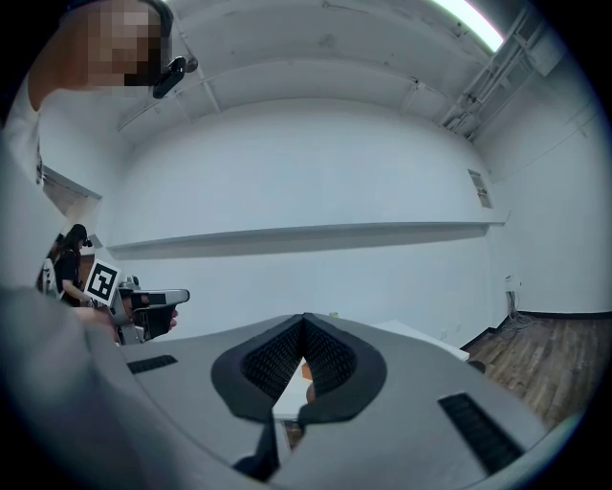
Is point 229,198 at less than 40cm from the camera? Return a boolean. false
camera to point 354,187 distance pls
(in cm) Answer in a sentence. The distance between the lens and point 354,187 is 103.1cm.
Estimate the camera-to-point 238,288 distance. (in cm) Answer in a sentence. Seen from the camera, point 238,288 lies at a depth of 102.3cm.
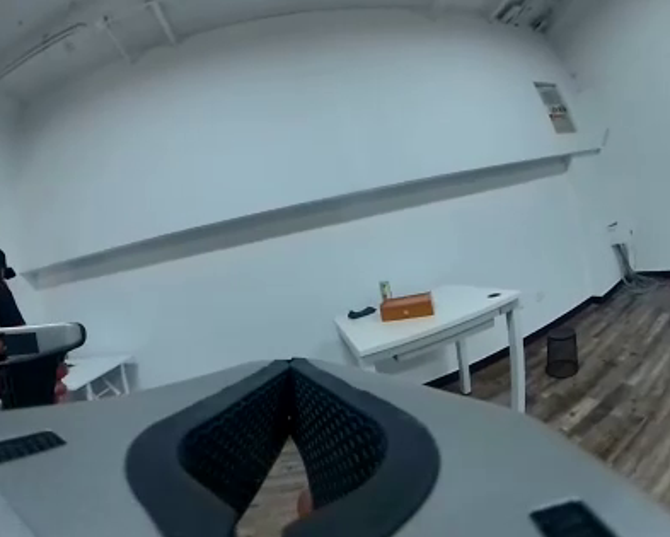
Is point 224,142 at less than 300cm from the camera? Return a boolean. true
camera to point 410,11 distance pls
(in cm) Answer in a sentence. The distance between the lens and point 410,11 is 162.4cm.
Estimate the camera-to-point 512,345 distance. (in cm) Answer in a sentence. Seen from the camera, point 512,345 lies at a depth of 114.8cm.
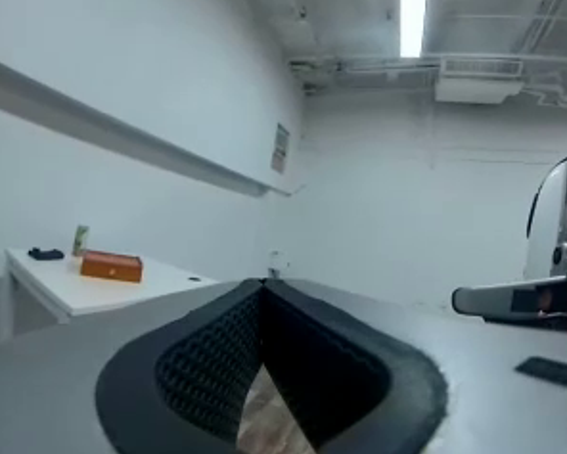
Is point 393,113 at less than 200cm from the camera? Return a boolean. false
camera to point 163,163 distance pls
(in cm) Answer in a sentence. The distance between the lens and point 163,163 is 187.8cm.
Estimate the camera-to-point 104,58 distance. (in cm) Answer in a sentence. Seen from the camera, point 104,58 lies at a depth of 109.6cm.
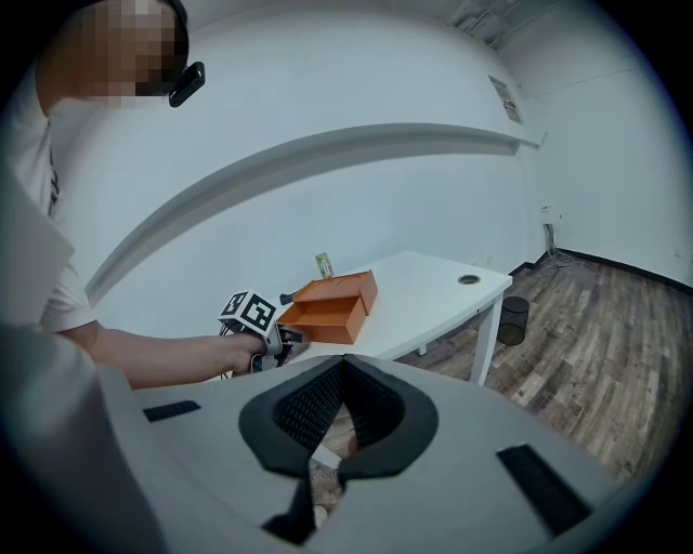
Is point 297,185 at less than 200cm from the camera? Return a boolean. true
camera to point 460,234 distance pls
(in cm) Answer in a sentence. The distance between the lens and point 460,234 is 109.0cm.
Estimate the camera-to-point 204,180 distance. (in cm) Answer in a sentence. Seen from the camera, point 204,180 lies at a depth of 60.2cm.
